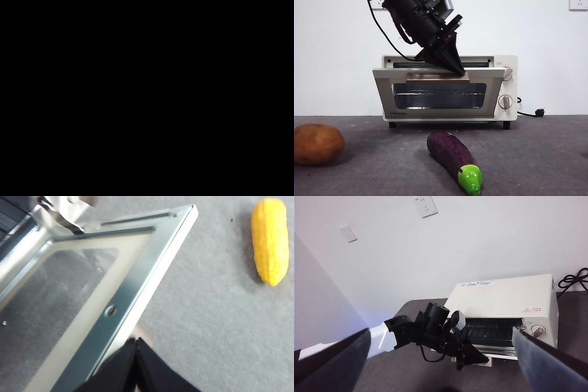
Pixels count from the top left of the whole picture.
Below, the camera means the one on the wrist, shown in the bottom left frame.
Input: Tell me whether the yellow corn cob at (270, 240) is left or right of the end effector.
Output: right
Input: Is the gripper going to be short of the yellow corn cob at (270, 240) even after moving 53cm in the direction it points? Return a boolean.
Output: false
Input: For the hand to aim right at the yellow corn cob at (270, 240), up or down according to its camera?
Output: up
